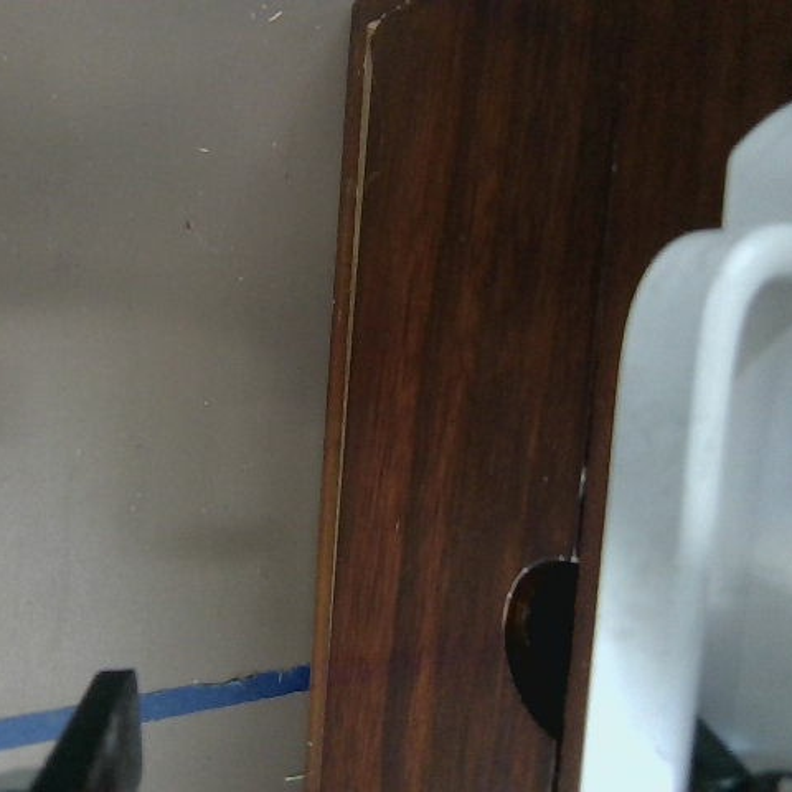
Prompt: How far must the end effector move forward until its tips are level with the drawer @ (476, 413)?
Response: 38 mm in the pointing direction.

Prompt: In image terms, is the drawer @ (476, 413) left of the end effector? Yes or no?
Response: No.

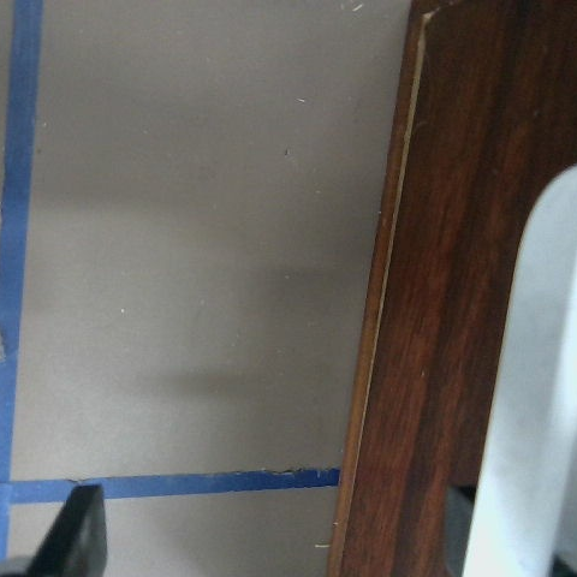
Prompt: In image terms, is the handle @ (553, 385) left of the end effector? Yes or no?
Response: No.

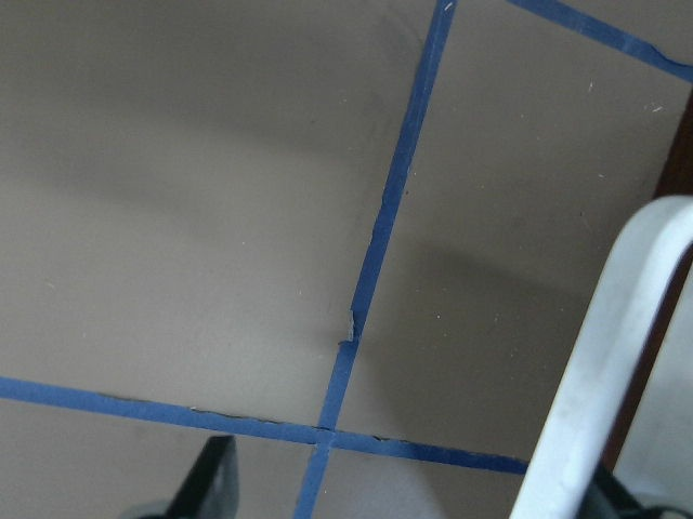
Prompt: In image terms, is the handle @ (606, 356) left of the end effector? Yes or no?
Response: No.

